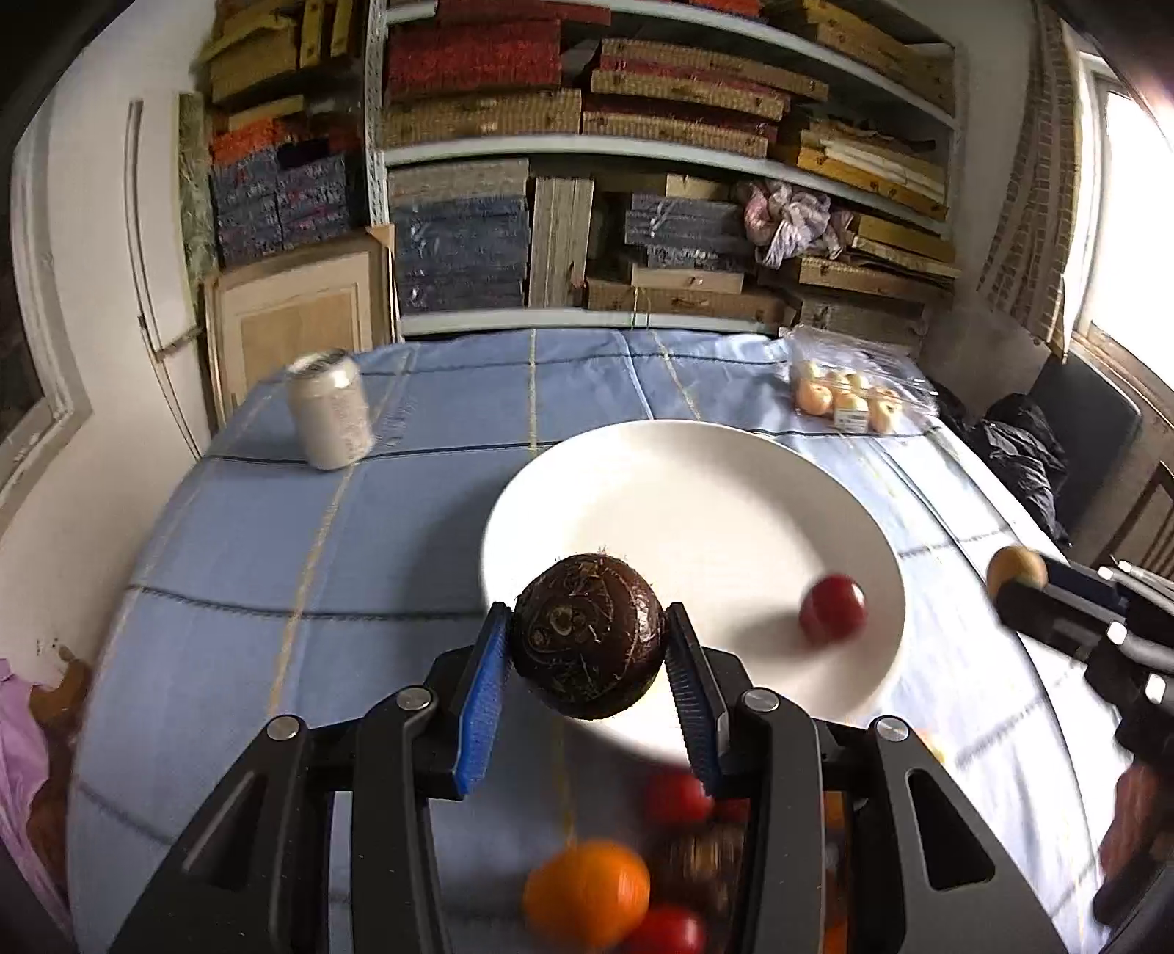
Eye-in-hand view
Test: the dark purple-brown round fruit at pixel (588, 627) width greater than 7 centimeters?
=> No.
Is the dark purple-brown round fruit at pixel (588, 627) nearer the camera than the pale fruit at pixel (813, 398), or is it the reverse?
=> It looks like the dark purple-brown round fruit is nearer.
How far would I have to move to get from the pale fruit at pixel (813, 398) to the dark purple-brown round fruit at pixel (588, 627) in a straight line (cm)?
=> I get 42.9 centimeters.
